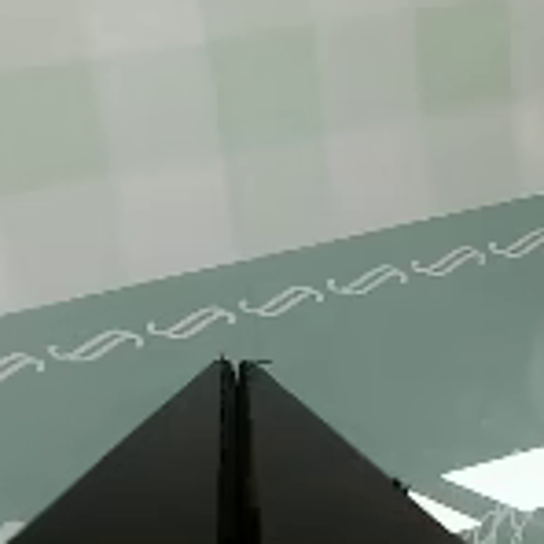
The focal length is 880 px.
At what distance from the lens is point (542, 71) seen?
0.34 meters

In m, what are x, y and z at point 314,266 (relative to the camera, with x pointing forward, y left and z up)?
(0.325, -0.015, 0.002)

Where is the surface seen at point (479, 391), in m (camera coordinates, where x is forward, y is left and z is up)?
(0.360, -0.084, -0.048)

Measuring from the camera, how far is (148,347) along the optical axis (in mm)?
310

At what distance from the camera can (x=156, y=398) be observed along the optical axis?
315 mm

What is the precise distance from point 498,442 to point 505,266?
0.07 metres

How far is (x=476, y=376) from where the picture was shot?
1.175 feet

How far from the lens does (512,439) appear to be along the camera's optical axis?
0.37m

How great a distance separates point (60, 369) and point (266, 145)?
0.345ft

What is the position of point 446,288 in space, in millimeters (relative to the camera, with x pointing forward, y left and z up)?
(345, -68, -6)

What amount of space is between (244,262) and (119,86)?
0.248ft

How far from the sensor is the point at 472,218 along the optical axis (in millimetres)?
343

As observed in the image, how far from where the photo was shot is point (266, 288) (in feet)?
1.05

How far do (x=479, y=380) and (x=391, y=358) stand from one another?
0.04 metres

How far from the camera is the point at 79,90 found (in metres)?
0.28

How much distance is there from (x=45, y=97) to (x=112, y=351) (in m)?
0.09

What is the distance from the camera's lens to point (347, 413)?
1.123ft

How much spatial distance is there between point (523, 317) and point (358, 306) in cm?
7.4
